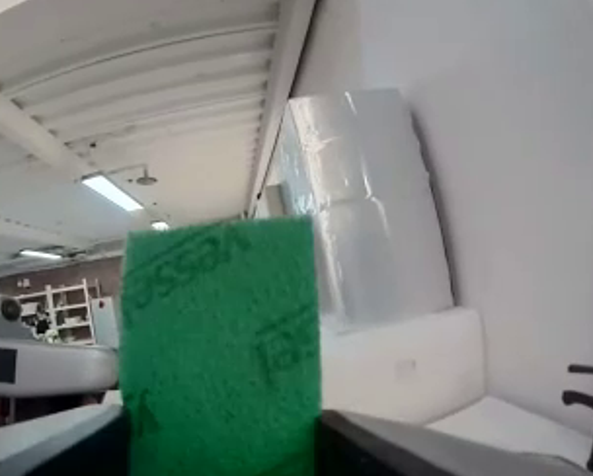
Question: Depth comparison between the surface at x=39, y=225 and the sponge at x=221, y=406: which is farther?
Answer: The surface at x=39, y=225, I'd say.

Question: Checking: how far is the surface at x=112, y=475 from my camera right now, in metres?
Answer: The surface at x=112, y=475 sits about 0.068 metres away.

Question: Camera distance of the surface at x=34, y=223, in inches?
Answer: About 124.8 inches from the camera.

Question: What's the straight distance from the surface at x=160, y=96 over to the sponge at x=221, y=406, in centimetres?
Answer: The distance is about 243.7 centimetres.

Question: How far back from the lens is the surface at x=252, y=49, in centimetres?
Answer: Looks like 184.2 centimetres.

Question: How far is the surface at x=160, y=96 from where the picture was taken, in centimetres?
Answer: The surface at x=160, y=96 sits about 199.3 centimetres away.

